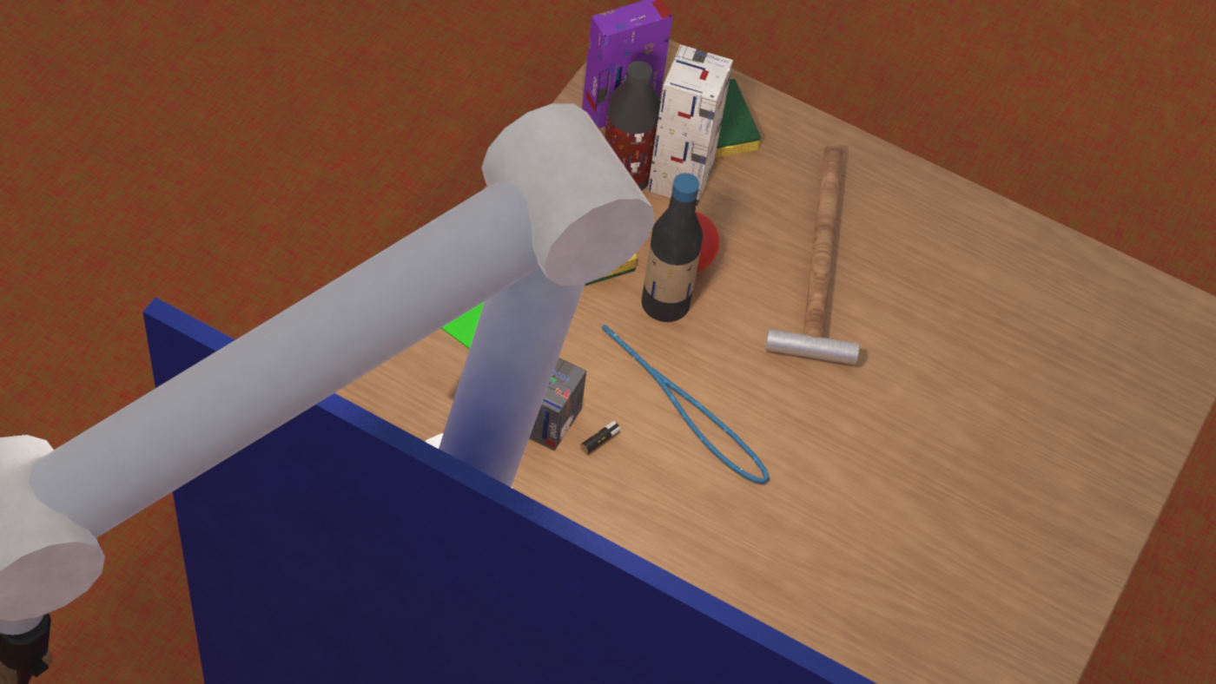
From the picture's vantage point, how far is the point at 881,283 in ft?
8.784

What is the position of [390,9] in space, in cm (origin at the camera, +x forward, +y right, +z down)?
(381.9, -38.6, -59.1)

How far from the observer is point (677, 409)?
8.331ft

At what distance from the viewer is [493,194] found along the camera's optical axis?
6.146 ft

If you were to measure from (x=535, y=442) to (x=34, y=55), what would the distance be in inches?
63.38

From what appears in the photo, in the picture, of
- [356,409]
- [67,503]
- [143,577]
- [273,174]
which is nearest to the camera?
[67,503]

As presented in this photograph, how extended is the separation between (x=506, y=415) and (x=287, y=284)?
1.454m

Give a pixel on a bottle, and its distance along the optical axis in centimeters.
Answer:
[674, 254], 250.6 centimeters

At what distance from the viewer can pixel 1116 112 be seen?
3816 millimetres

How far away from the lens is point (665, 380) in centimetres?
256.0

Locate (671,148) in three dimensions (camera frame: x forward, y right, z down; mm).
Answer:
(2653, 79, -238)

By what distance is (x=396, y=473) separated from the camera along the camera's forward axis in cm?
198.7

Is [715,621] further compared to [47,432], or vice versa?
[47,432]

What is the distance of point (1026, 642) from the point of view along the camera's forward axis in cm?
240.3

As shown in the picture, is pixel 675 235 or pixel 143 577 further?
pixel 143 577

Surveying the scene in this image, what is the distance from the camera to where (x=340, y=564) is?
7.206 ft

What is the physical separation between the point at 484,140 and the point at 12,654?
183.8cm

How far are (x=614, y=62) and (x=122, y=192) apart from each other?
1.175 m
